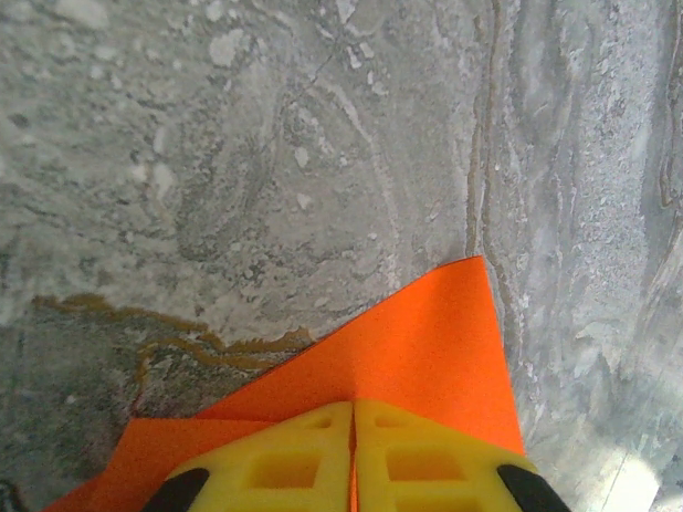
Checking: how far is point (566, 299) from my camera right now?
Roughly 5.9 inches from the viewpoint.
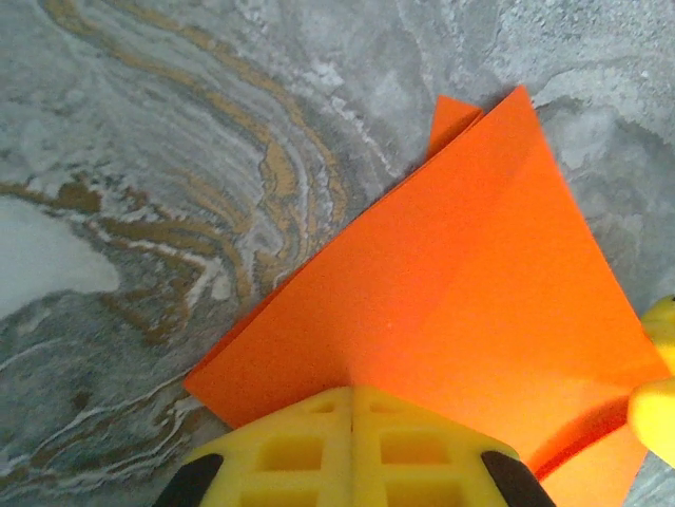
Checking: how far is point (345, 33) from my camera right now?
Roughly 3.0 inches from the viewpoint.
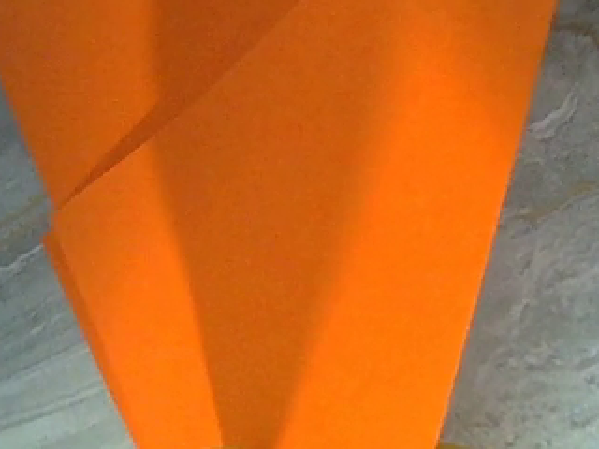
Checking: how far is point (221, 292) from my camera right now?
Roughly 4.1 inches from the viewpoint.
